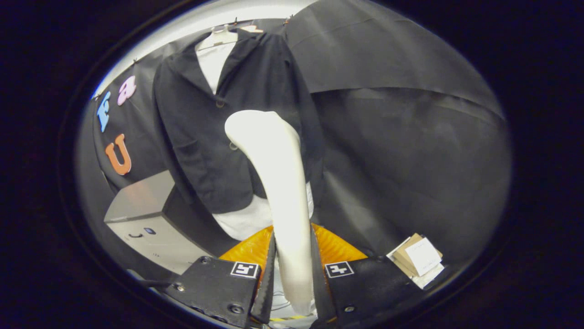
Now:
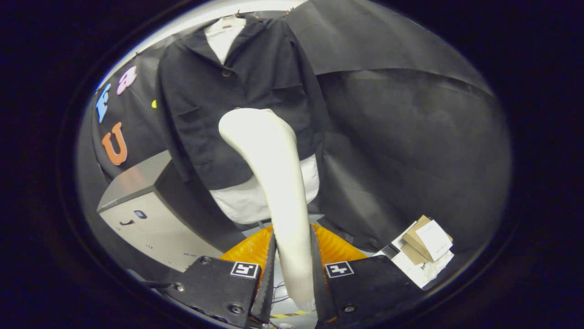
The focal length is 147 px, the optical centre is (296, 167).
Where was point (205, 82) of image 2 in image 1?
[199, 113]
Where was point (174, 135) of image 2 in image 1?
[176, 164]
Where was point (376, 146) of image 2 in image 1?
[373, 167]
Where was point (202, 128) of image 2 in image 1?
[202, 161]
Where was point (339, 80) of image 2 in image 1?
[338, 98]
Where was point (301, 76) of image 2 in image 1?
[297, 102]
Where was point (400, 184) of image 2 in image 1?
[396, 202]
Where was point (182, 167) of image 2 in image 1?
[186, 191]
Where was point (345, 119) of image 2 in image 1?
[344, 138]
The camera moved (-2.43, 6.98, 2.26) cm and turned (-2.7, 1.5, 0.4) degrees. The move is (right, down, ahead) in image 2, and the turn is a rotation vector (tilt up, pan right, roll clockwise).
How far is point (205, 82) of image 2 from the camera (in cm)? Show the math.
Match in image 1: (199, 113)
Lens distortion: too large to triangulate
Estimated depth ≈ 22.7 cm
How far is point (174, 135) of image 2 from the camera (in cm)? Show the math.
Match in image 1: (176, 164)
Lens distortion: too large to triangulate
Estimated depth ≈ 26.8 cm
